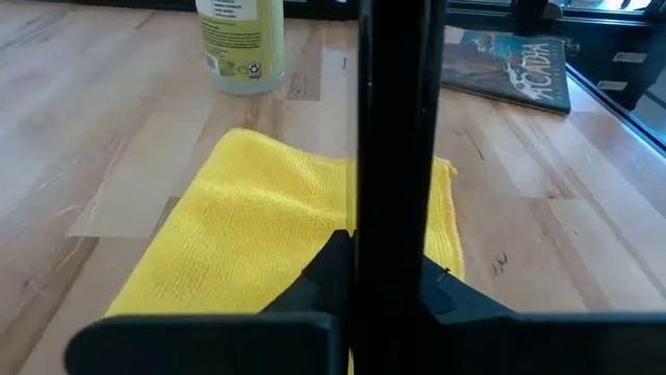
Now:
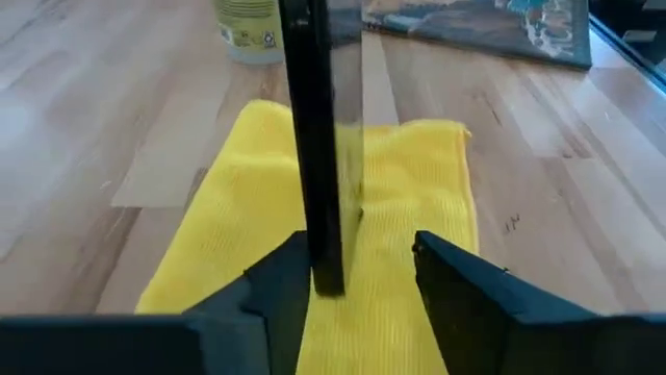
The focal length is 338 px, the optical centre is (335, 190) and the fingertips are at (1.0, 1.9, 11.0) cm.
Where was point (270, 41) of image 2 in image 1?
[255, 71]
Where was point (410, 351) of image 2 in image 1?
out of view
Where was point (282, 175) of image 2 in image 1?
[260, 207]
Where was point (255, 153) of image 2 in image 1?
[231, 183]
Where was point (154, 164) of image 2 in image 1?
[122, 190]
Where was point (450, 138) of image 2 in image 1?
[434, 173]
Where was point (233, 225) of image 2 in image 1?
[201, 259]
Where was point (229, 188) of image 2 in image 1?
[200, 218]
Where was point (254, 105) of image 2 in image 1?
[234, 134]
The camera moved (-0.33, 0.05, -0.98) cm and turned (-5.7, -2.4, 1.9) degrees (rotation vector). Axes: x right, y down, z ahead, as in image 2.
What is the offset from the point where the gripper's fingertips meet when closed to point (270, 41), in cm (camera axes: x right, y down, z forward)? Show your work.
Match in image 1: (255, 71)
Lens distortion: small
Corrected for the turn = (255, 71) rotated by (5.7, 2.4, -1.9) degrees = (262, 36)
Shift in x = 262 - 270 = -8 px, too small to triangulate
Depth by eye: about 28.6 cm
Right of the camera = (x - centre x) * depth / focal length = (270 - 335) * 28.6 / 338 = -5.5 cm
Down from the camera = (y - centre y) * depth / focal length = (41 - 190) * 28.6 / 338 = -12.6 cm
From the fingertips = (right, down, depth) - fingertips = (-5.5, -12.6, 28.6) - (1.0, 1.9, 11.0) = (-6.5, -14.5, 17.6) cm
Between the fingers? no
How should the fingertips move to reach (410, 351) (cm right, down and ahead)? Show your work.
Match in image 1: out of view, so can't triangulate
Depth by eye: about 13.7 cm
Right of the camera = (x - centre x) * depth / focal length = (410 - 335) * 13.7 / 338 = 3.0 cm
Down from the camera = (y - centre y) * depth / focal length = (351 - 190) * 13.7 / 338 = 6.5 cm
From the fingertips = (right, down, depth) - fingertips = (3.0, 6.5, 13.7) - (1.0, 1.9, 11.0) = (2.0, 4.6, 2.7) cm
Between the fingers? no
